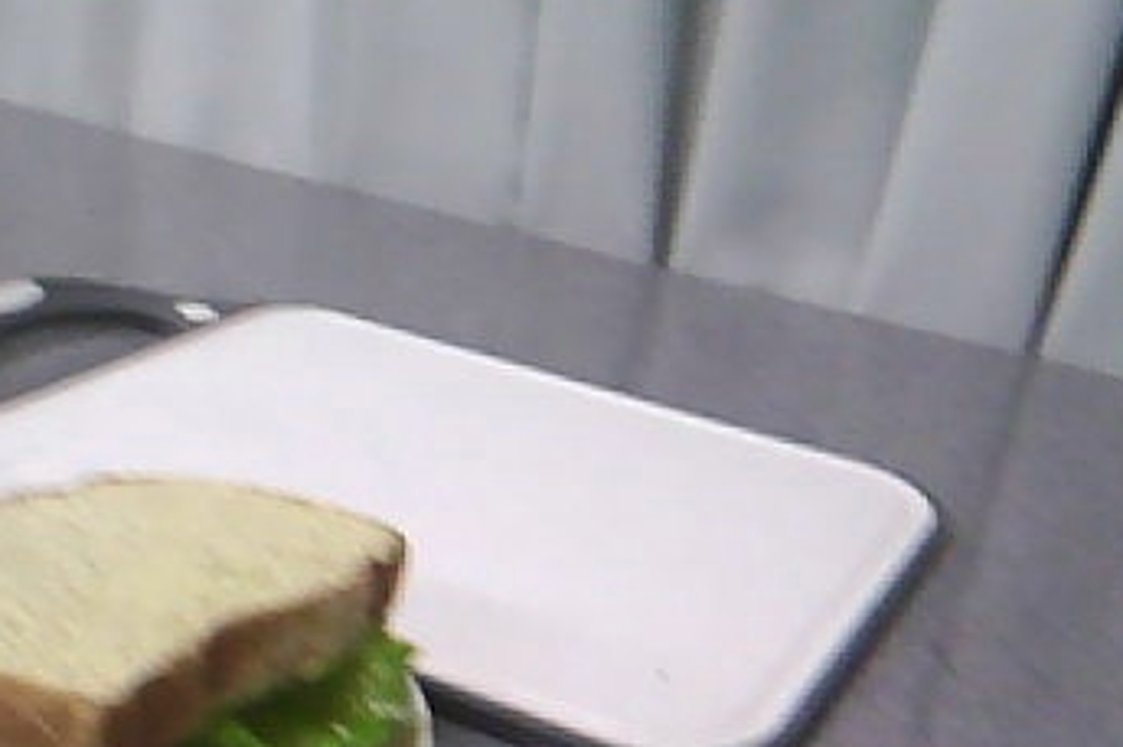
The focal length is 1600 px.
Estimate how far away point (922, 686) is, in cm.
48.0
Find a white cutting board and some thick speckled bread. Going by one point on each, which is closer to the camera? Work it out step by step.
White cutting board: at (641, 579), depth: about 50.6 cm
Thick speckled bread: at (53, 634), depth: about 31.6 cm
Compare the depths: 31.6 < 50.6
Closer: thick speckled bread
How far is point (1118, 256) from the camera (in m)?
0.746
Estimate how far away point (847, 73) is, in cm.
78.9
